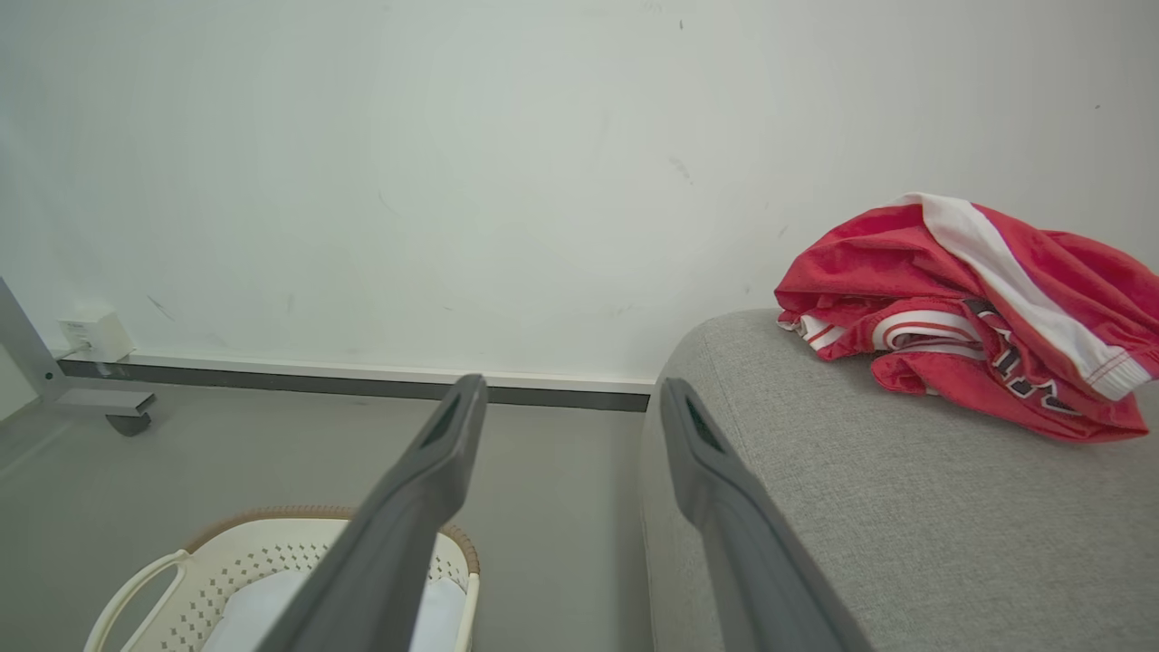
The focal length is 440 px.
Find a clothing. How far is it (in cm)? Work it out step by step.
Location: (1008, 309)
Endpoints: (950, 399), (1004, 215)
Apparent span = √((1004 - 950)² + (399 - 215)²) = 192 px
Actual span ≈ 11.8 cm
Depth = focal length · actual span / apparent span = 440 · 11.8 / 192 = 27.0 cm
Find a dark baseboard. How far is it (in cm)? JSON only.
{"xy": [119, 372], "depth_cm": 83.5}
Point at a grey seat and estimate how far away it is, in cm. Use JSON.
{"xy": [975, 526], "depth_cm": 22.0}
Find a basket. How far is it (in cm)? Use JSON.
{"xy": [275, 540], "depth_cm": 47.0}
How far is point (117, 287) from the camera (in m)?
0.763
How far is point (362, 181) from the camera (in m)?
0.639
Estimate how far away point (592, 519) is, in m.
0.639
